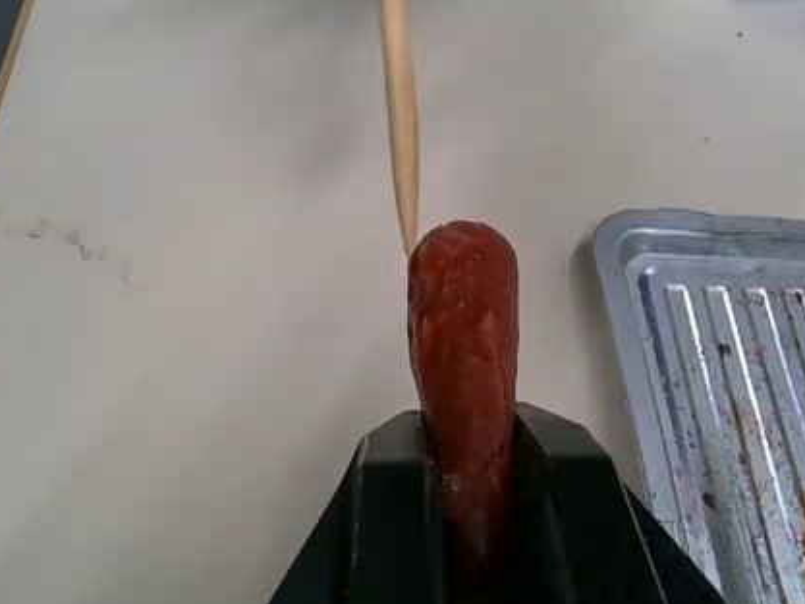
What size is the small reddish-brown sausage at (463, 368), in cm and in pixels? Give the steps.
Physical span ≈ 3.8 cm
Edge pixels: (463, 222), (463, 564)
Span in the image = 564 - 222 = 342 px
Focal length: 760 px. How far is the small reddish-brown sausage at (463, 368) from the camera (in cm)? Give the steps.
Distance = focal length * physical span / span in the image = 760 * 3.8 / 342 = 8.4 cm
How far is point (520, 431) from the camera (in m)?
0.084
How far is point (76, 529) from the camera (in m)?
0.168
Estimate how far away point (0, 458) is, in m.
0.173
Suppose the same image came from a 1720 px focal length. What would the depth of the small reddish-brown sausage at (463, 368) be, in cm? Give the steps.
Distance = focal length * physical span / span in the image = 1720 * 3.8 / 342 = 19.1 cm
